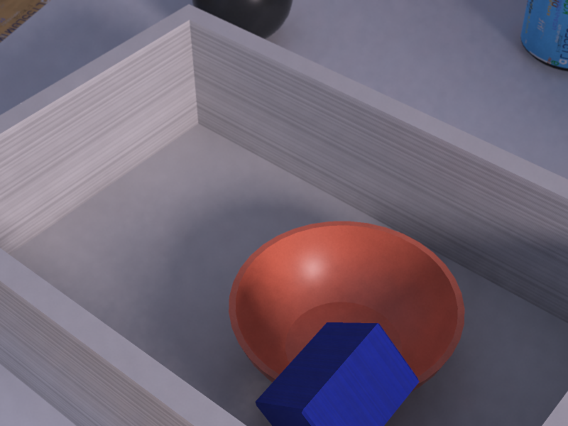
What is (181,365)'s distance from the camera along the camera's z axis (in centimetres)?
44.0

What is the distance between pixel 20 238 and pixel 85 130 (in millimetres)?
65

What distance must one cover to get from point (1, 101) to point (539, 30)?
0.34 m

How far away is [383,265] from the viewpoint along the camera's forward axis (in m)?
0.46

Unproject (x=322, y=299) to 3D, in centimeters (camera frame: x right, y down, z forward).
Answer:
(1.9, 4.2, 46.1)

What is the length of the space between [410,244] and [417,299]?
1.02 inches

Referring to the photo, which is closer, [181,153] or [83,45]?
[181,153]

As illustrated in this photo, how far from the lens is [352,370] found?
347 millimetres

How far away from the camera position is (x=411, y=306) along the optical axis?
1.473 feet

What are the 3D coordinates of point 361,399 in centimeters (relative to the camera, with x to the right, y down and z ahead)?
(2.8, 6.8, 34.8)

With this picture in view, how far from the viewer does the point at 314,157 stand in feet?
1.69

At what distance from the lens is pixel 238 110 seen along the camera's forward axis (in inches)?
21.16

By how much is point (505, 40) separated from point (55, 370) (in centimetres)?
38.9

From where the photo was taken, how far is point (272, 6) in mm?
599

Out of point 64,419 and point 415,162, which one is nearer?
point 64,419

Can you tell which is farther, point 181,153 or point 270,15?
point 270,15

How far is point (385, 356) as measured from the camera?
0.36 meters
